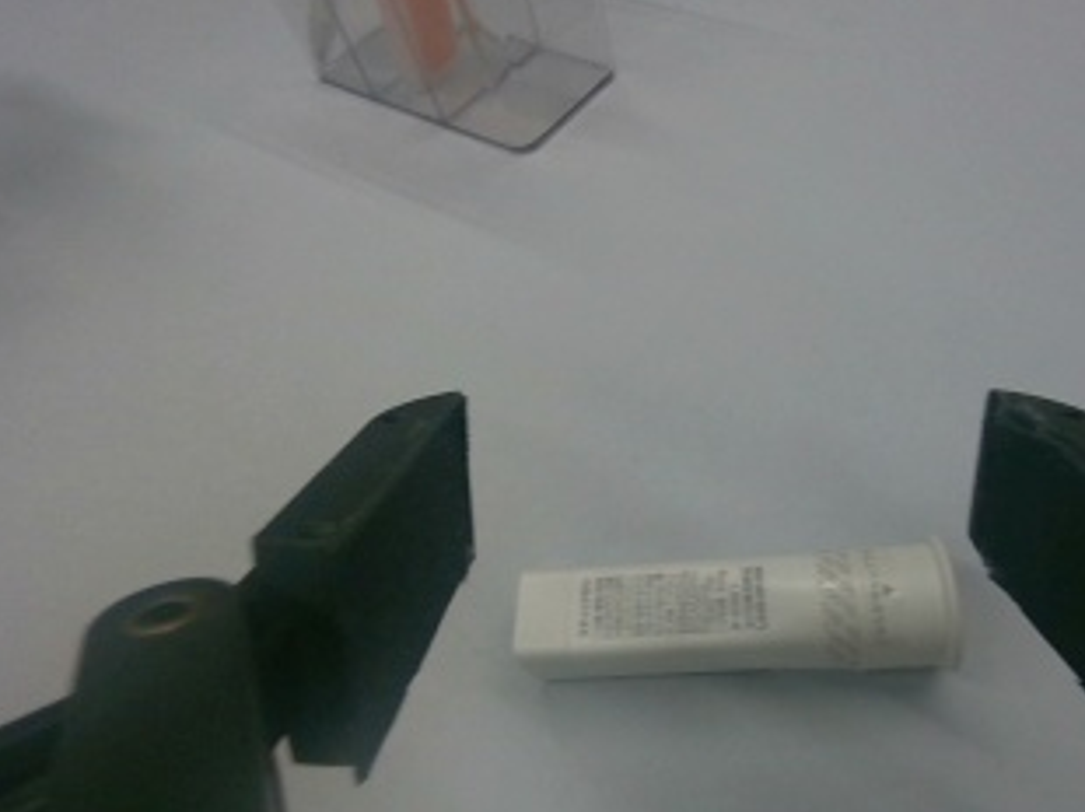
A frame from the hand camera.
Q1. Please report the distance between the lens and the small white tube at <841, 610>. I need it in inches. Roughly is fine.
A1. Approximately 6 inches

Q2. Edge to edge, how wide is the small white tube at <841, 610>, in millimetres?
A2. Approximately 21 millimetres

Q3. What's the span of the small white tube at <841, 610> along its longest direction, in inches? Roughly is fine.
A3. Approximately 3 inches

